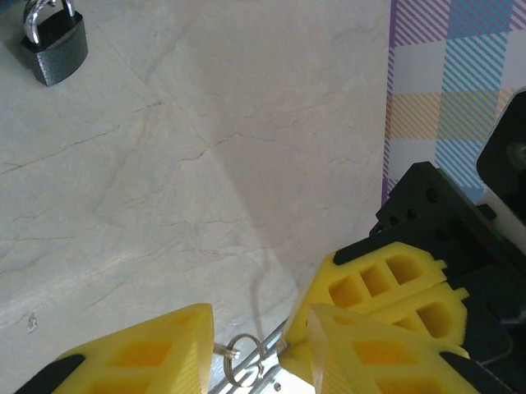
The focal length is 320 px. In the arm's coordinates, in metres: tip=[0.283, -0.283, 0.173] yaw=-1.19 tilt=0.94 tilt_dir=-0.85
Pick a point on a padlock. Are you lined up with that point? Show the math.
Padlock: pixel (55, 44)
Where the gripper would land if lowered straight down: (49, 230)
Gap right in the image ≈ 0.001 m
Gap up in the image ≈ 0.096 m
Image right, in the arm's axes = (cos(yaw), sin(yaw)) = (cos(-1.19), sin(-1.19)) = (0.372, -0.928)
Image up, in the arm's axes = (-sin(yaw), cos(yaw)) = (0.928, 0.372)
Move = gap right × image right + gap up × image up = 0.001 × (0.372, -0.928) + 0.096 × (0.928, 0.372) = (0.089, 0.035) m
Goal = tip + move = (0.283, -0.283) + (0.089, 0.035) = (0.372, -0.248) m
Distance to move = √(0.089² + 0.035²) = 0.096 m
Lined up (within 0.02 m)? 0.096 ≥ 0.02, so no
